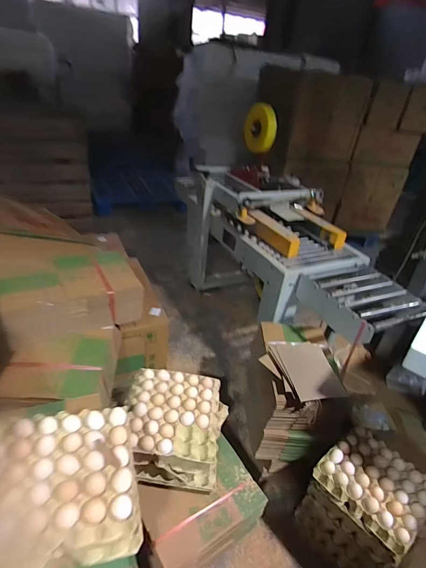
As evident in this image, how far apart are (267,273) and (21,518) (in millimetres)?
1187

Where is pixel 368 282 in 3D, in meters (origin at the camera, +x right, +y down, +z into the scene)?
(0.682, -0.006, 1.523)

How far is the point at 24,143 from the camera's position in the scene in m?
1.777

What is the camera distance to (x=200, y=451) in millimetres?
975

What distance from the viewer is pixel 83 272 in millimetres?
1165

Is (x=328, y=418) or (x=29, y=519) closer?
(x=29, y=519)

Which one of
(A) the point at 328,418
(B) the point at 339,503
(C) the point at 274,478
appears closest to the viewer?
(B) the point at 339,503

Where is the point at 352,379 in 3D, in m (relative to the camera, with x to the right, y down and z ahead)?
(0.798, 0.548, 1.988)

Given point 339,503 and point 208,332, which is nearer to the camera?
point 339,503

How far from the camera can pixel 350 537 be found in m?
1.063

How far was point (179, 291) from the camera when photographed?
2.432m

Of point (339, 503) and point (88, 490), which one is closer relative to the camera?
point (88, 490)

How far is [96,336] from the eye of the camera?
1154 millimetres

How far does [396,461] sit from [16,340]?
126.9 cm

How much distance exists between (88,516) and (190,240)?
5.136 ft

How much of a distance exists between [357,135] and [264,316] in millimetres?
1749

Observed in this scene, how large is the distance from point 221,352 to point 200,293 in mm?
416

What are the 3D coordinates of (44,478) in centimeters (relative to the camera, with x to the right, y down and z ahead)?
(-32.6, 37.7, 66.9)

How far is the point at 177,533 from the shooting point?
94.1 centimetres

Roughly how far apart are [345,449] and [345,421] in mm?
98

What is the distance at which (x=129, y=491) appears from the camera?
68.4cm

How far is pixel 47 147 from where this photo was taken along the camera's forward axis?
1781mm

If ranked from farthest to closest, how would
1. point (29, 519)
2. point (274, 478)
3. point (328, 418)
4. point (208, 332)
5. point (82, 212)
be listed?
point (208, 332)
point (82, 212)
point (274, 478)
point (328, 418)
point (29, 519)
